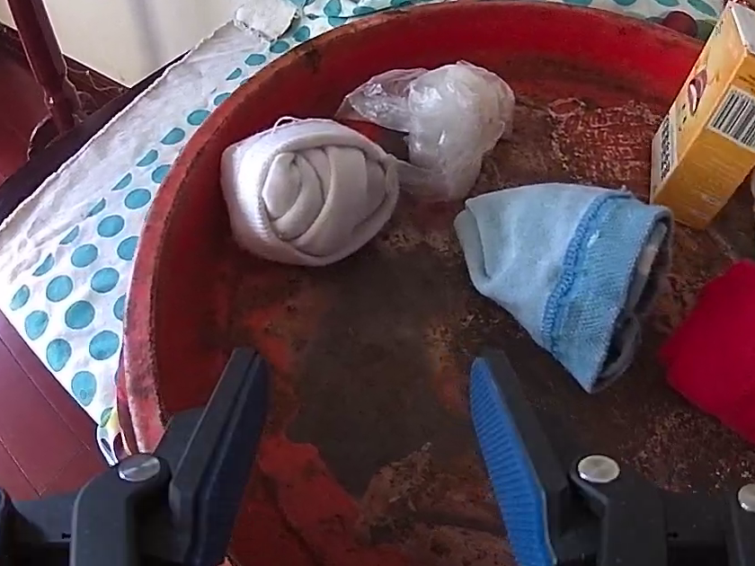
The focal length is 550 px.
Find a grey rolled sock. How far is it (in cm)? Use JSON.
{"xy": [306, 192], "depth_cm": 17.2}
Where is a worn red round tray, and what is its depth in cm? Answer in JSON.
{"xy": [180, 242], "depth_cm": 17.3}
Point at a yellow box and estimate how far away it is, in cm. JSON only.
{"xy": [723, 125], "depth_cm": 17.4}
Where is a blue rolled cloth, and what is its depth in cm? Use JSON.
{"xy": [566, 273], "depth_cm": 14.8}
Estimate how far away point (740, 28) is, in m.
0.17
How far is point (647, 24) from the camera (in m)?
0.26
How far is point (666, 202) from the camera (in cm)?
21.2
